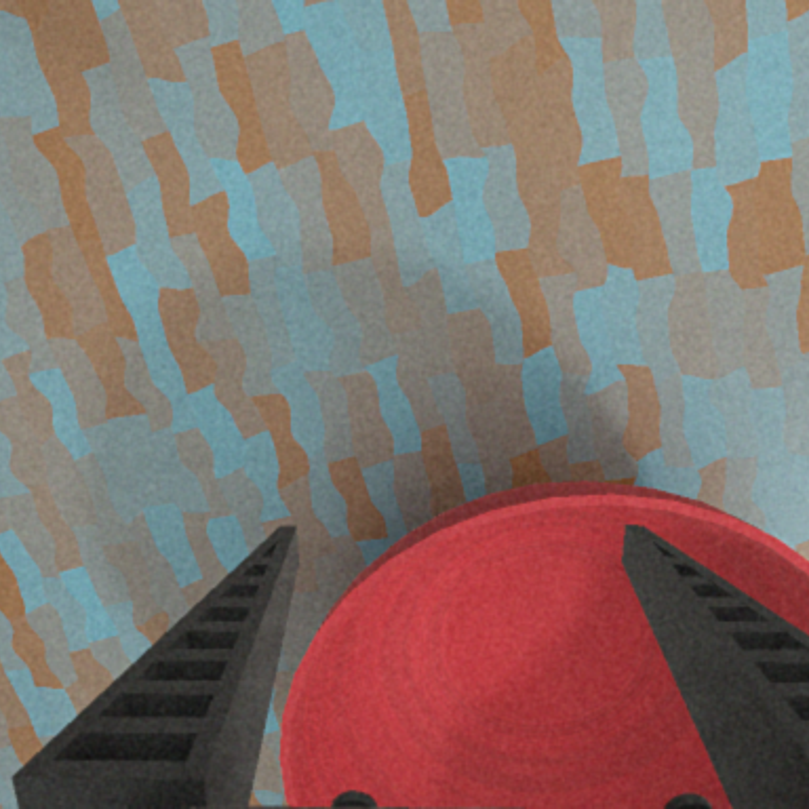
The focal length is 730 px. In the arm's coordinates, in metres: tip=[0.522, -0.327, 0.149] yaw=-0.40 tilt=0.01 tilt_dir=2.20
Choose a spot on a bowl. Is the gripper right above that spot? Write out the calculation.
Bowl: pixel (529, 658)
Going straight down, the gripper lands at: (438, 391)
Gap right in the picture ≈ 0.037 m
Gap up in the picture ≈ -0.108 m
Picture right, in the arm's axes = (cos(yaw), sin(yaw)) = (cos(-0.40), sin(-0.40)) = (0.921, -0.389)
Picture up, in the arm's axes = (-sin(yaw), cos(yaw)) = (0.389, 0.921)
Move = gap right × picture right + gap up × picture up = 0.037 × (0.921, -0.389) + (-0.108) × (0.389, 0.921) = (-0.008, -0.114) m
New position = tip + move = (0.522, -0.327) + (-0.008, -0.114) = (0.514, -0.441) m
Distance to move = √((-0.008)² + (-0.114)²) = 0.114 m
Lined up (within 0.02 m)? 0.114 ≥ 0.02, so no
